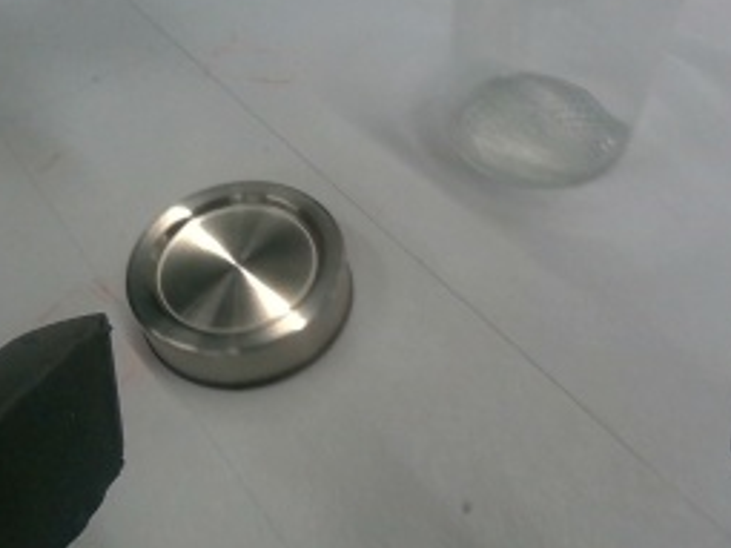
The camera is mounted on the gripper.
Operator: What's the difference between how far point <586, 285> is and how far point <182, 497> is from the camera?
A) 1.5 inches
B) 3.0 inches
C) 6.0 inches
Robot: A
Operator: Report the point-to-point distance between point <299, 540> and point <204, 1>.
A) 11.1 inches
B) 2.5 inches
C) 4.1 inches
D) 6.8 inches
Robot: A
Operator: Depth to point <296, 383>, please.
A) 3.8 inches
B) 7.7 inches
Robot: B
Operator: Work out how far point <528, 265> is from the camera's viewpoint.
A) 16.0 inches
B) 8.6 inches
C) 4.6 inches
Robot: B
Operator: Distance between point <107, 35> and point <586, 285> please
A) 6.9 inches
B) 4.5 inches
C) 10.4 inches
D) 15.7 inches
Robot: C
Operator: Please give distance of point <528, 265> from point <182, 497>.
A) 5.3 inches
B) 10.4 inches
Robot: A
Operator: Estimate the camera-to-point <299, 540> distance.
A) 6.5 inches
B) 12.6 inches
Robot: A
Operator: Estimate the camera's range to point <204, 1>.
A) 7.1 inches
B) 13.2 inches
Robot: B
